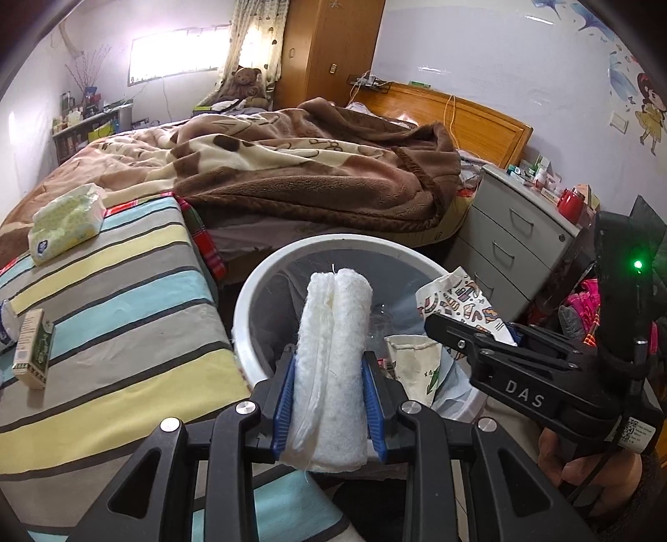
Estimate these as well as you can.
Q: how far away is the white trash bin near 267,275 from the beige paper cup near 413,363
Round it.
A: around 18 cm
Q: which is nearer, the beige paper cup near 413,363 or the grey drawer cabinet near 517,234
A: the beige paper cup
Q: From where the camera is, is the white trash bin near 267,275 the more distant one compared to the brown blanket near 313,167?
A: no
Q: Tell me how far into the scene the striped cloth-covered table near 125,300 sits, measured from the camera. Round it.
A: around 19 cm
